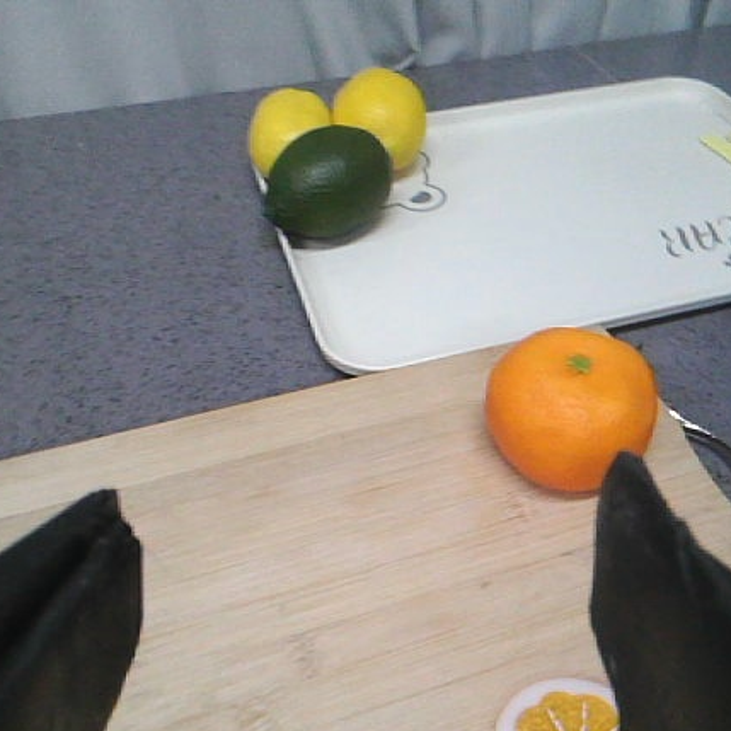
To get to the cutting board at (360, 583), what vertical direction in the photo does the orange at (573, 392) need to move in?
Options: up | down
down
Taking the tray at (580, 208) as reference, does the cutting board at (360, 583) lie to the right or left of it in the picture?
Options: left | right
left
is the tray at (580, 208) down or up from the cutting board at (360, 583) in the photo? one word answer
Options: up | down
up
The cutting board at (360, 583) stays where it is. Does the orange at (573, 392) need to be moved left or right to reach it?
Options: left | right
left
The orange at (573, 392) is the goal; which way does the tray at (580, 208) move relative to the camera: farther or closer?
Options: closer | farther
closer
